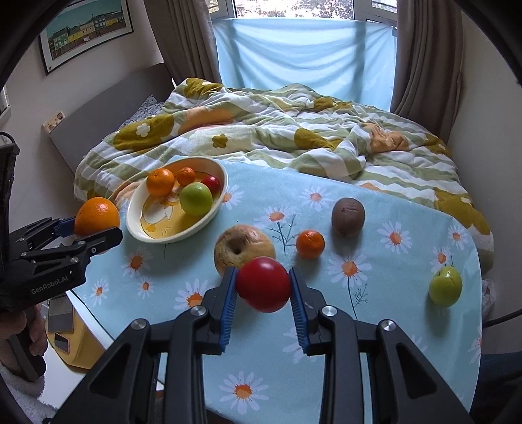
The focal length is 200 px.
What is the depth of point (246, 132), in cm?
74.0
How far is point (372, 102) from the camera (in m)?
1.099
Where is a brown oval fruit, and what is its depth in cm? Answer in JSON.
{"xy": [348, 211], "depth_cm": 25.7}
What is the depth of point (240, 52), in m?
1.116
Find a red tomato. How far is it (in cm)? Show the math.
Location: (263, 283)
Edge pixels: (247, 302), (282, 265)
Size in the image = √((282 - 247)² + (302 - 265)²) = 51 px
True size ≈ 2.9 cm
Distance = focal length × true size / size in the image = 200 × 2.9 / 51 = 11.4 cm
